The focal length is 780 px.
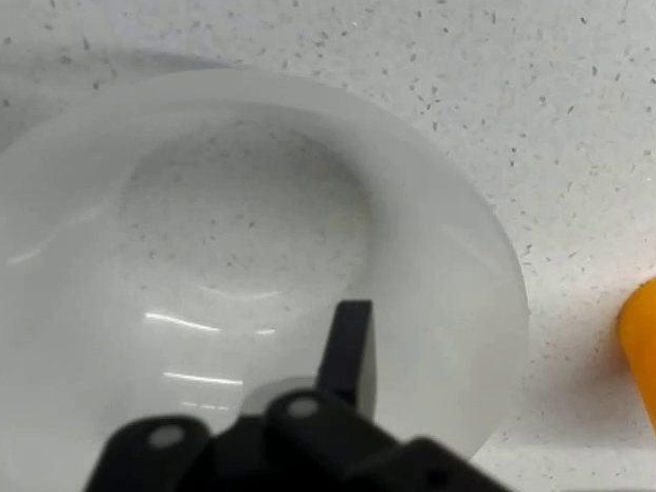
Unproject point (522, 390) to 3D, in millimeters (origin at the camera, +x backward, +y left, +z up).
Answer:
(-410, -105, -79)

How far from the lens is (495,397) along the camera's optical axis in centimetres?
28.9

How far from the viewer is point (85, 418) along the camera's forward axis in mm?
316

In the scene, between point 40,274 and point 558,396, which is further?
point 558,396

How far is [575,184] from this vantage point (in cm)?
33.7

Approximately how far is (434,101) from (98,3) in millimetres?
128

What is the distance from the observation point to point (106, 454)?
110 mm

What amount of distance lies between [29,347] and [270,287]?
4.05 inches

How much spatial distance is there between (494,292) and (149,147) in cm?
14.6

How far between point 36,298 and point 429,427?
156 millimetres

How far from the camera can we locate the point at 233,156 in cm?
32.0

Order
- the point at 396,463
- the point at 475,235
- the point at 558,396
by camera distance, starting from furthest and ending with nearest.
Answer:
the point at 558,396, the point at 475,235, the point at 396,463

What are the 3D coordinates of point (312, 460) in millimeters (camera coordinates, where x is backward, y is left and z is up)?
(-105, 2, -29)

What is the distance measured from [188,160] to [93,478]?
22.6 cm

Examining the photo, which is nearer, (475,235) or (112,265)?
(475,235)

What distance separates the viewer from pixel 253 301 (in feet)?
1.18

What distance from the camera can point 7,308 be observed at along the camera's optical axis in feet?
0.92

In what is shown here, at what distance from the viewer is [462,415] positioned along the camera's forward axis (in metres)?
0.30

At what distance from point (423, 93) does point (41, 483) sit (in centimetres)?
20.0

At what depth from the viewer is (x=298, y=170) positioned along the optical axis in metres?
0.33

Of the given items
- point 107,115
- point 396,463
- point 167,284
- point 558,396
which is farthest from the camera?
point 558,396

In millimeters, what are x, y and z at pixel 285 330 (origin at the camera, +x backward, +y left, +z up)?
(-365, 19, -39)
